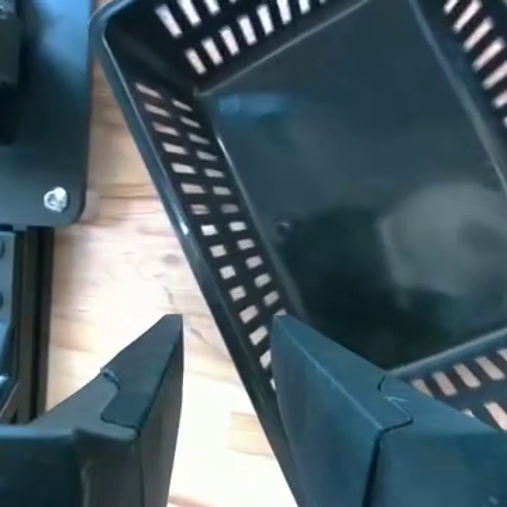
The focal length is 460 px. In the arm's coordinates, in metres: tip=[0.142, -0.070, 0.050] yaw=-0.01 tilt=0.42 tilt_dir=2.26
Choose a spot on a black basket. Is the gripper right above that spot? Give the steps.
Black basket: pixel (389, 141)
Going straight down, the gripper lands at: (248, 324)
Error right in the picture ≈ 0.042 m
Error up in the picture ≈ 0.058 m
Picture right, in the arm's axes = (cos(yaw), sin(yaw)) = (cos(-0.01), sin(-0.01)) = (1.000, -0.010)
Picture up, in the arm's axes = (-sin(yaw), cos(yaw)) = (0.010, 1.000)
Move = error right × picture right + error up × picture up = 0.042 × (1.000, -0.010) + 0.058 × (0.010, 1.000) = (0.043, 0.058) m
Goal = tip + move = (0.142, -0.070) + (0.043, 0.058) = (0.185, -0.012) m
Length of the move = √(0.043² + 0.058²) = 0.072 m
Lined up (within 0.02 m)? 0.072 ≥ 0.02, so no
